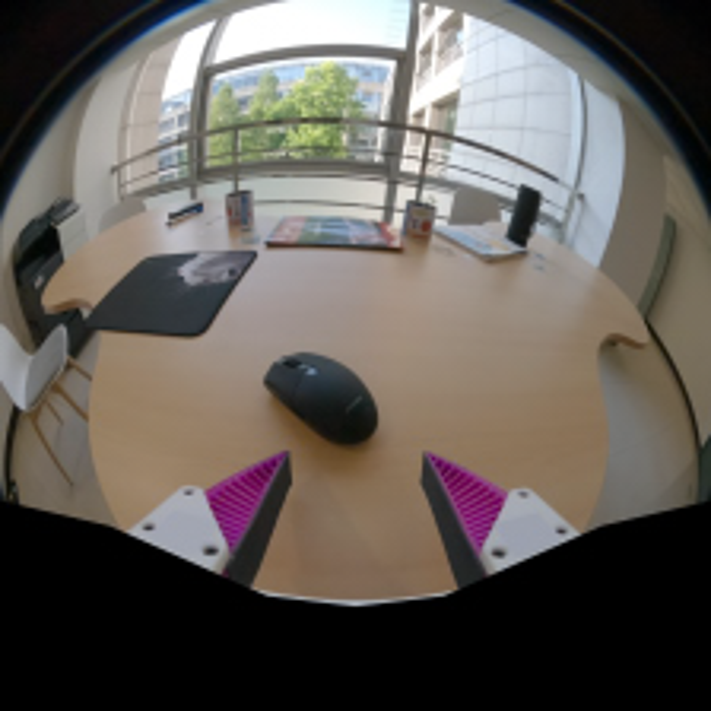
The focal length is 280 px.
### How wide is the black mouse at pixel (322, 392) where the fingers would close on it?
0.052 m

